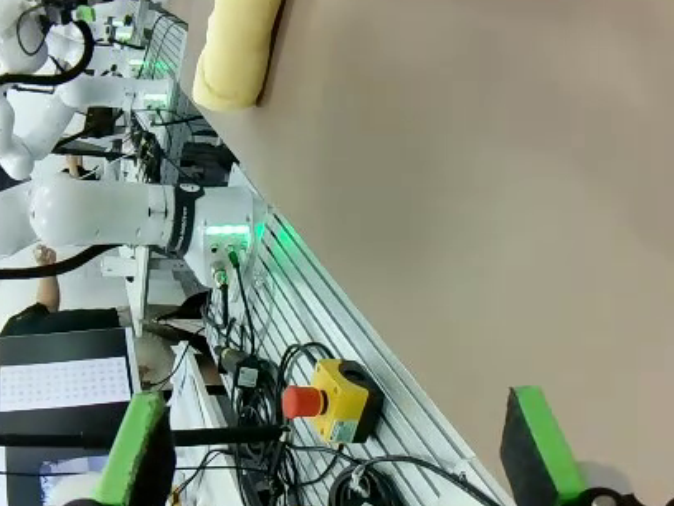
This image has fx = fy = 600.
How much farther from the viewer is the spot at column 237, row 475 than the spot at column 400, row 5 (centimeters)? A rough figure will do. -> 58
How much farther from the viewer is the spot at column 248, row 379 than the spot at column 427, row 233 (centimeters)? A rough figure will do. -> 60
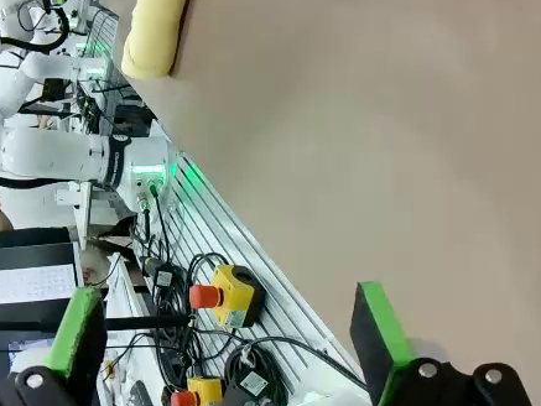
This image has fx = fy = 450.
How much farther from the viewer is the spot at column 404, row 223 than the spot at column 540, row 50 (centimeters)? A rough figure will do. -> 8
